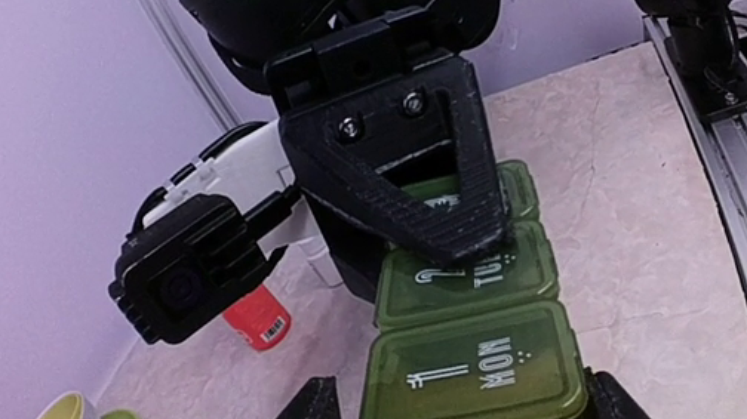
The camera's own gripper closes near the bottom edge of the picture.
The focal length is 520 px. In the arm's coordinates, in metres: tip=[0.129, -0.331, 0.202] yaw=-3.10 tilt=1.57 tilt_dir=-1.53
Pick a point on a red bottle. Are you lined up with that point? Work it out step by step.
Red bottle: at (261, 320)
Where the gripper would land if lowered straight down: (458, 398)
Offset right in the image ≈ -0.280 m
Offset up in the image ≈ 0.272 m
Image right, in the arm's axes = (cos(yaw), sin(yaw)) = (cos(-3.10), sin(-3.10)) = (-0.999, -0.042)
Image up, in the arm's axes = (-sin(yaw), cos(yaw)) = (0.042, -0.999)
Move = offset right * image right + offset up * image up = -0.280 * (-0.999, -0.042) + 0.272 * (0.042, -0.999) = (0.291, -0.260) m
Goal = tip + move = (0.129, -0.331) + (0.291, -0.260) = (0.420, -0.591) m
Distance to move = sqrt(0.291^2 + (-0.260)^2) = 0.390 m
Lined up (within 0.02 m)? 0.390 >= 0.02, so no
